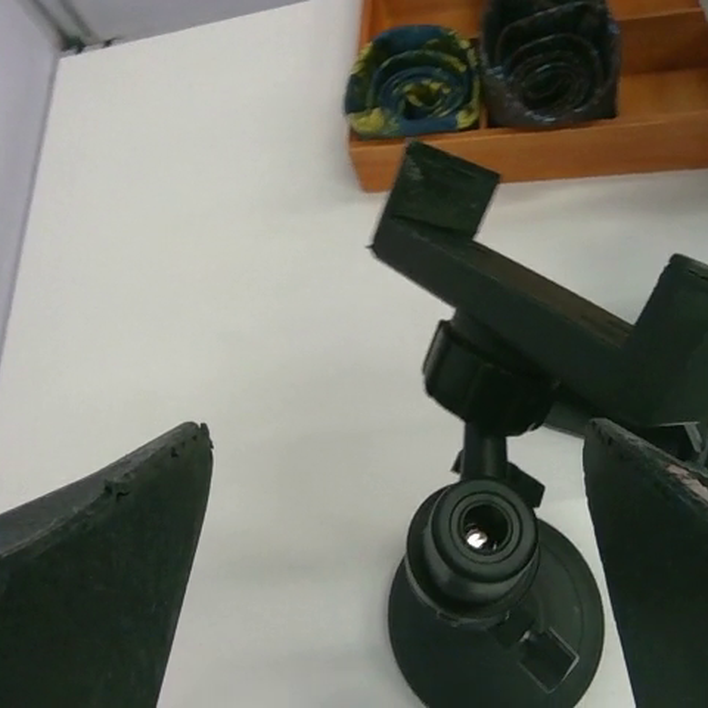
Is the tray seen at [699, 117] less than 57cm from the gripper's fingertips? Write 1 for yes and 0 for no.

1

